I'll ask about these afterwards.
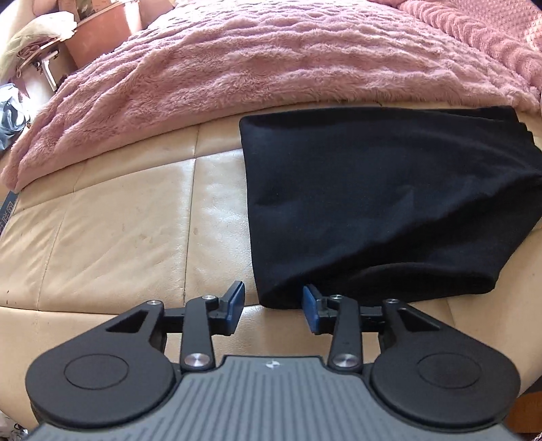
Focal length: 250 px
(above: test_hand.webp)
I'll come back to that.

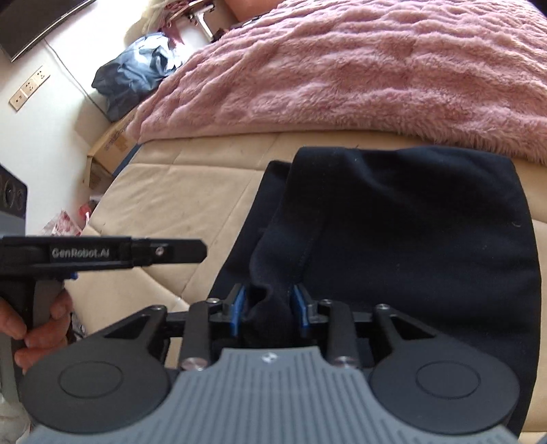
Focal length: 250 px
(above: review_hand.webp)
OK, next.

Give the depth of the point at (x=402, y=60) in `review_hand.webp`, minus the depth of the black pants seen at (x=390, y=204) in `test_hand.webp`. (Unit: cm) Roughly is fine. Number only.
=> 5
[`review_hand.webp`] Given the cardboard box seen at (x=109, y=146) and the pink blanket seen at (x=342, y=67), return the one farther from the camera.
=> cardboard box
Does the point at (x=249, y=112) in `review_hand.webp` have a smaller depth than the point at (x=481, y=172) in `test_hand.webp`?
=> no
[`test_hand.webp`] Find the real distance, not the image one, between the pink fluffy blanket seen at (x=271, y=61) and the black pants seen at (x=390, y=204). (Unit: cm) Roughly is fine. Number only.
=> 27
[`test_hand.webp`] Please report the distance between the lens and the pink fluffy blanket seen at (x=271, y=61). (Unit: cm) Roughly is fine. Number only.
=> 31
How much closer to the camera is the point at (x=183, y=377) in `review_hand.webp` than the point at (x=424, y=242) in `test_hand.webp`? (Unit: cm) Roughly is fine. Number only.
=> 13
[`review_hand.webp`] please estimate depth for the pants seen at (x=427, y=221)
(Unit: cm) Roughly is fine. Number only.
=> 14
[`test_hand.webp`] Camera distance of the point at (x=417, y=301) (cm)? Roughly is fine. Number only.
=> 15
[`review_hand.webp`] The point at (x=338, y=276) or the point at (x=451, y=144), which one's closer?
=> point at (x=338, y=276)
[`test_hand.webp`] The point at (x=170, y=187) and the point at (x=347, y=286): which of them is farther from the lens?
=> point at (x=170, y=187)
